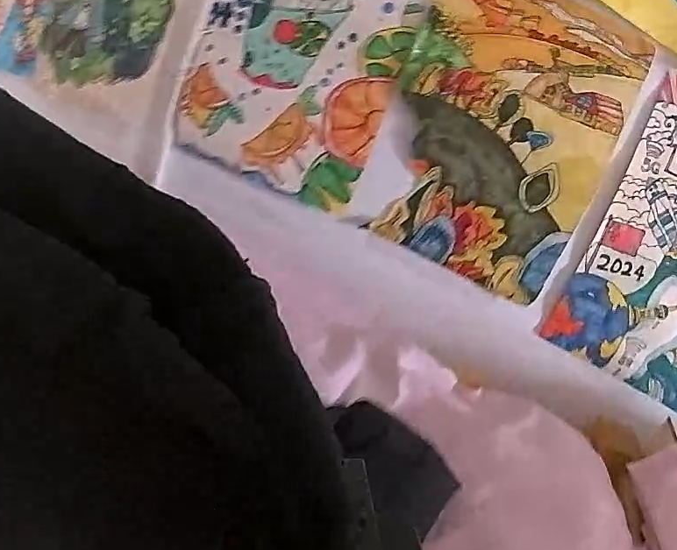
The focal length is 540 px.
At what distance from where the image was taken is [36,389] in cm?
10.9

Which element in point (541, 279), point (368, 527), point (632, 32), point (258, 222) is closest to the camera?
point (368, 527)

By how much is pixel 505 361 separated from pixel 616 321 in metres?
0.155

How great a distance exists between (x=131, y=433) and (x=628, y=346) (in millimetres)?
650

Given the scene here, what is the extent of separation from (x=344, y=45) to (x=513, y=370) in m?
0.460

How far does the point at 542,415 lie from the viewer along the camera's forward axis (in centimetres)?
55.5

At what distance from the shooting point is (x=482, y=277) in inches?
25.53

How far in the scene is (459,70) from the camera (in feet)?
1.896

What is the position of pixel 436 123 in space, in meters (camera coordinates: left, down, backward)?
(-0.114, -0.178, -0.606)

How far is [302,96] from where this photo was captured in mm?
640

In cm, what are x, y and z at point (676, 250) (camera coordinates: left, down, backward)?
(-40.7, -4.0, -55.9)

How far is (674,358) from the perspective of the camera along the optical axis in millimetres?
592

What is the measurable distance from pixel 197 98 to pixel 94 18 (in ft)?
0.772

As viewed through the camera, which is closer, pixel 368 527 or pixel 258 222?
pixel 368 527

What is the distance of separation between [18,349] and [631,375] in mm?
691

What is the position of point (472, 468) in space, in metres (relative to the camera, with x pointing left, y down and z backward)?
(-0.125, 0.175, -0.463)

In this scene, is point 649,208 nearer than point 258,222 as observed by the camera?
Yes

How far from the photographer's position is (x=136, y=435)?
0.110m

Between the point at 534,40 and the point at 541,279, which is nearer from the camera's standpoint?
the point at 534,40

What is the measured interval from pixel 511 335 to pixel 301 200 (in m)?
0.317

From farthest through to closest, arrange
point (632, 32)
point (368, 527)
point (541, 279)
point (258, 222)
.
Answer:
point (258, 222)
point (541, 279)
point (632, 32)
point (368, 527)

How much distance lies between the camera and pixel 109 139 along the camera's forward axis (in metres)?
0.741

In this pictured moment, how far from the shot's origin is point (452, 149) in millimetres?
610
